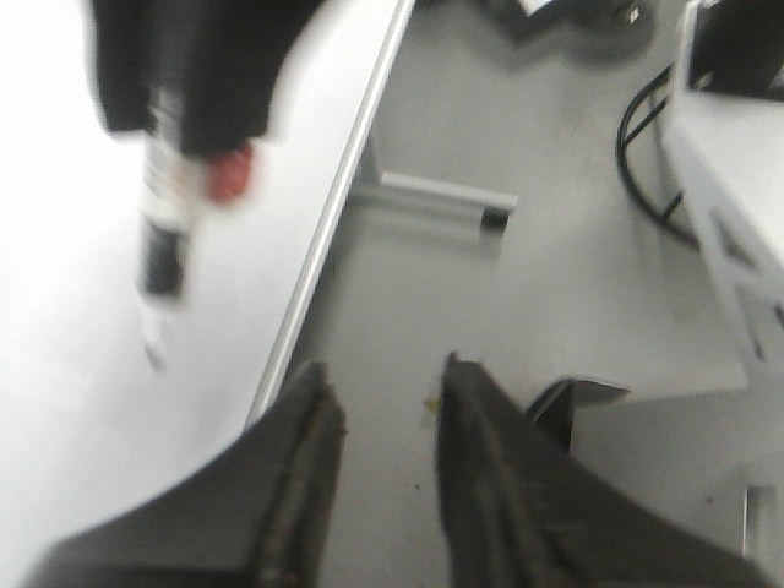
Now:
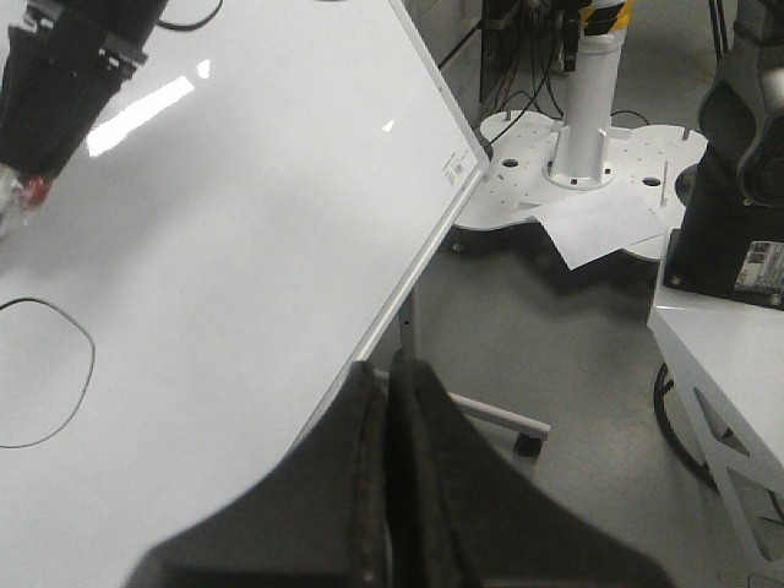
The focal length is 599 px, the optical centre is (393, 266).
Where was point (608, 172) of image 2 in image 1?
out of view
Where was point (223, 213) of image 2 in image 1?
hidden
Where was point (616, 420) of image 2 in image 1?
[579, 178]
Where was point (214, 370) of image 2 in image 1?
hidden
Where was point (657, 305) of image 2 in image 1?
[678, 118]
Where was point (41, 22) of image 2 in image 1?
out of view
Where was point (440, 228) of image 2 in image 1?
[397, 18]
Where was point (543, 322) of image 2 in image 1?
[501, 81]
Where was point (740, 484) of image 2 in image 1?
[750, 301]
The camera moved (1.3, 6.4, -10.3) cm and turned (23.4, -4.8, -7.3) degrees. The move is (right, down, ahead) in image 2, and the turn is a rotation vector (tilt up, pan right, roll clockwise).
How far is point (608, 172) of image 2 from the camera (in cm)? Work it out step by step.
In image 1: out of view, so can't triangulate
Depth by eye ≈ 216.4 cm
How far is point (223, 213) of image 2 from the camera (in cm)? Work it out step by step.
In image 1: hidden, so can't triangulate
Depth by eye ≈ 48.7 cm
